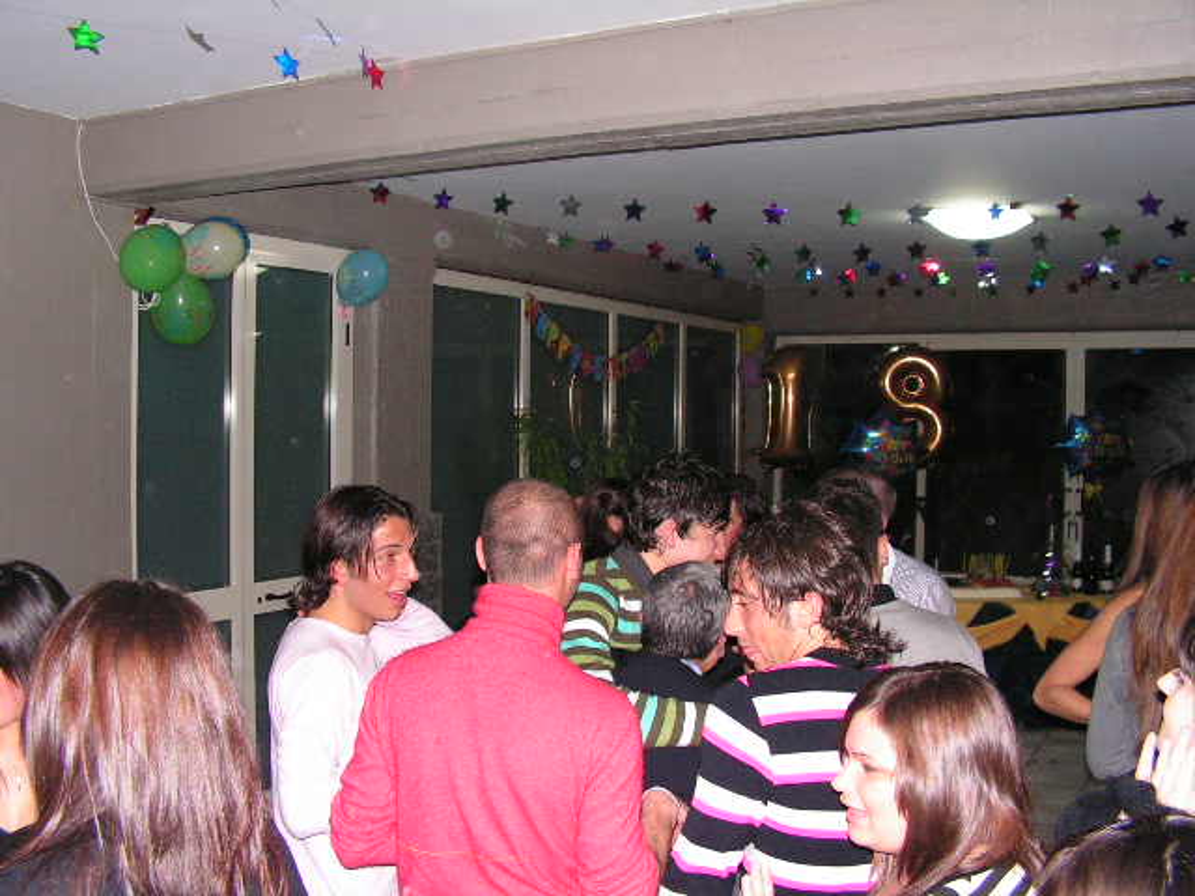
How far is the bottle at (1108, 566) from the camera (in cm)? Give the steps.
Edges: (1108, 541), (1107, 592)
Physical size ≈ 30.6 cm
Apparent size = √((1108 − 1107)² + (592 − 541)²) = 51 px
Focal length ≈ 1240 px
Depth = focal length × physical size / apparent size = 1240 × 30.6 / 51 = 744.0 cm
